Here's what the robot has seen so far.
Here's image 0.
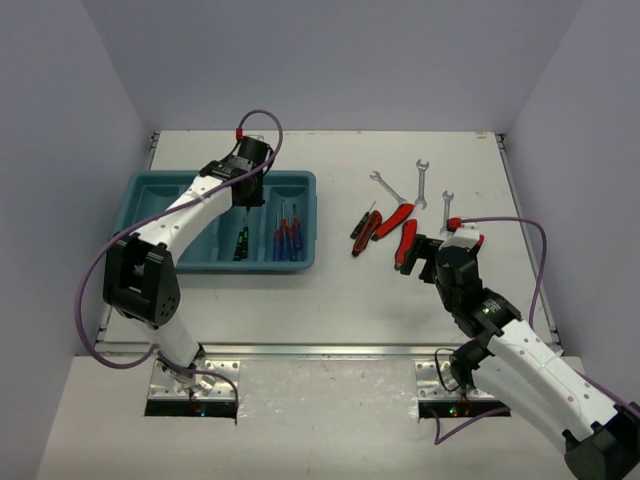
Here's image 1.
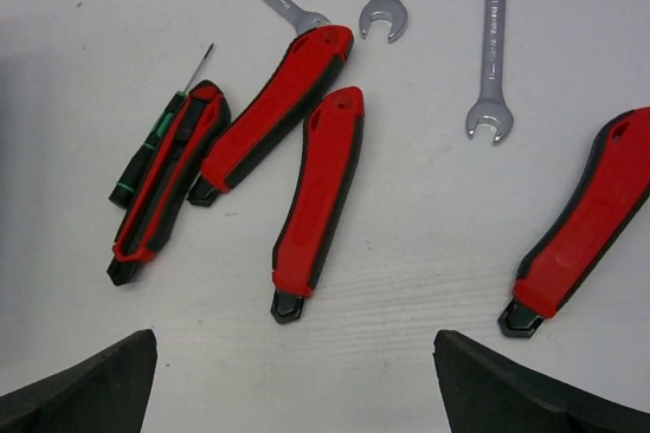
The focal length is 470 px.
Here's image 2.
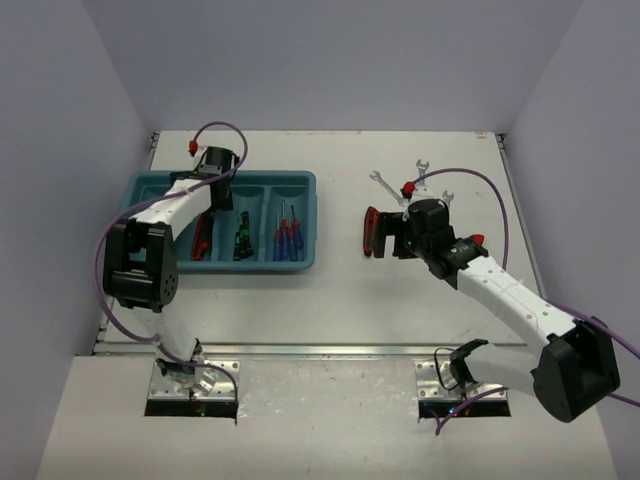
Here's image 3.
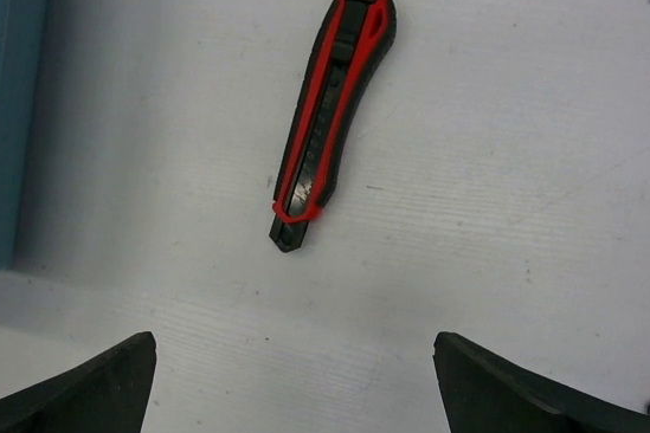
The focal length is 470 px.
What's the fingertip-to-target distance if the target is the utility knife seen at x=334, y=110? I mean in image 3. 157mm
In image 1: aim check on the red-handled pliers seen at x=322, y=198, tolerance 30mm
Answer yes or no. no
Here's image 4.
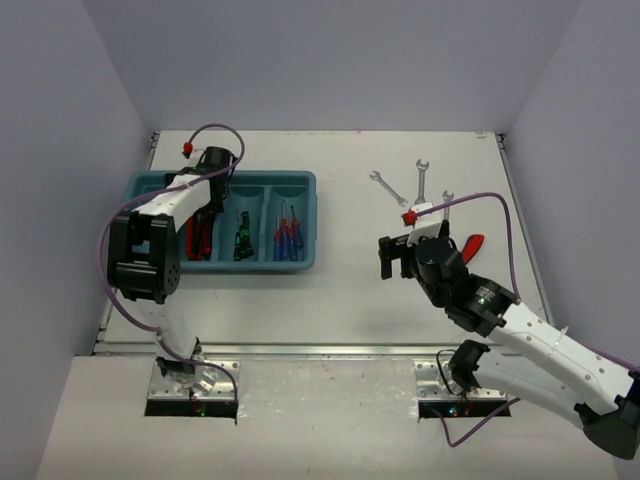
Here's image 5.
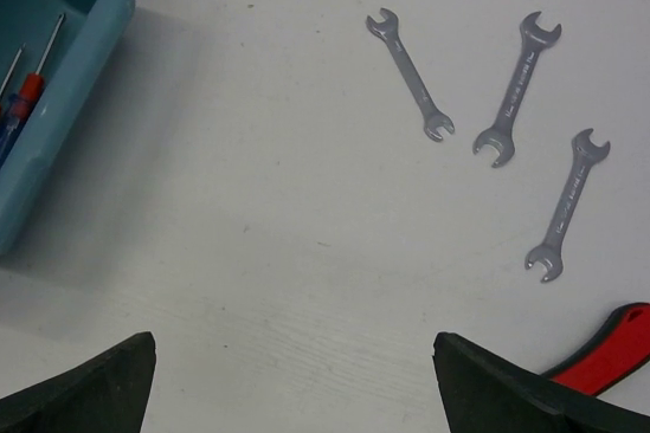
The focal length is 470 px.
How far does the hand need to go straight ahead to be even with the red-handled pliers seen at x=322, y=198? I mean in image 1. 147mm
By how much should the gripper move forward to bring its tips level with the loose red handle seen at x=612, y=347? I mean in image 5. 101mm
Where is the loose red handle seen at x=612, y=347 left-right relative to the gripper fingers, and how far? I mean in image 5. 234mm to the right
